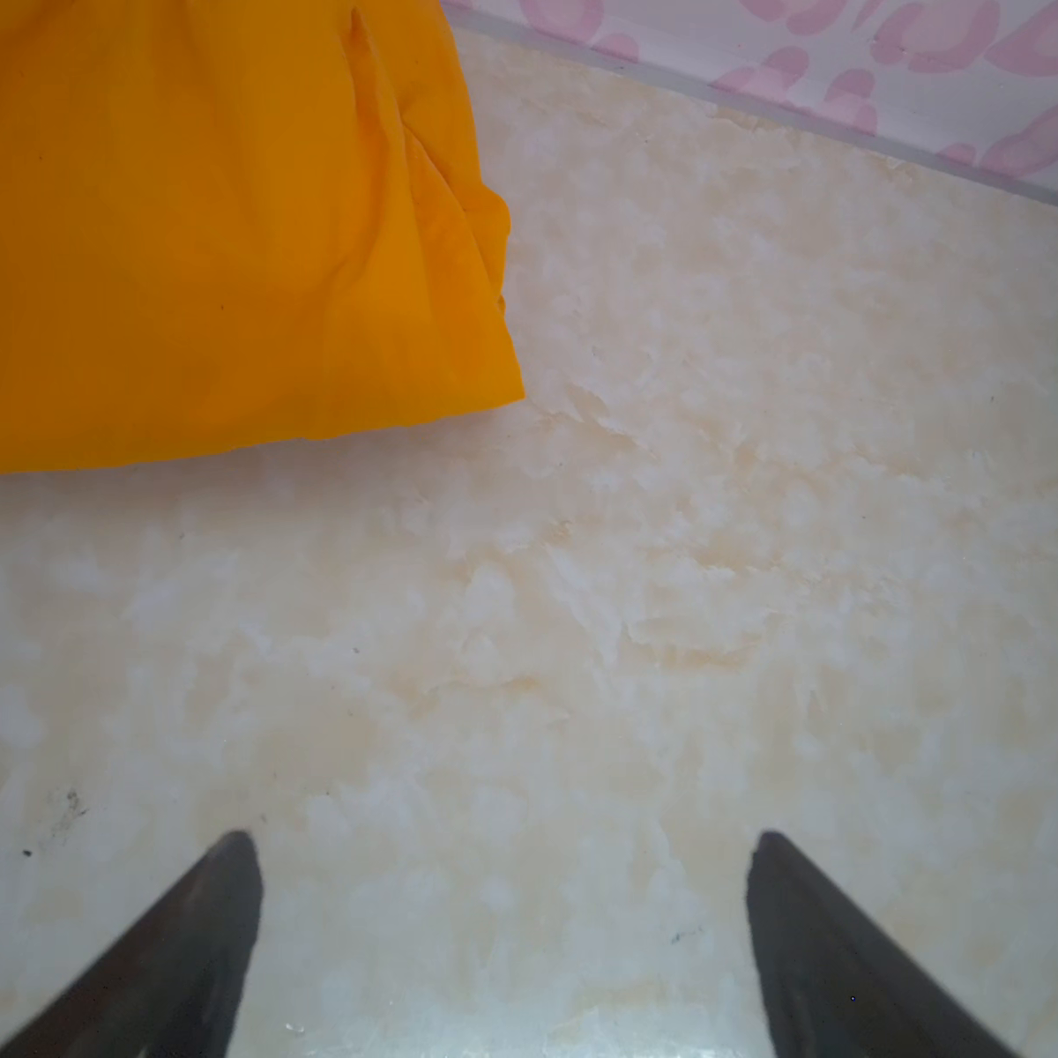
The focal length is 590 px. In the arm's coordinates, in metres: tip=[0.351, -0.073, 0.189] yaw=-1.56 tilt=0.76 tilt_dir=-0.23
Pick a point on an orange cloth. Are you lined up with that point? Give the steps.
Orange cloth: at (93, 233)
Spot straight below the gripper: (406, 765)
Gap right in the image ≈ -0.128 m
Gap up in the image ≈ 0.186 m
Image right, in the arm's axes = (cos(yaw), sin(yaw)) = (cos(-1.56), sin(-1.56)) = (0.011, -1.000)
Image up, in the arm's axes = (-sin(yaw), cos(yaw)) = (1.000, 0.011)
Move = gap right × image right + gap up × image up = -0.128 × (0.011, -1.000) + 0.186 × (1.000, 0.011) = (0.185, 0.130) m
New position = tip + move = (0.351, -0.073) + (0.185, 0.130) = (0.536, 0.057) m
Distance to move = √(0.185² + 0.130²) = 0.226 m
Lined up (within 0.02 m)? 0.226 ≥ 0.02, so no
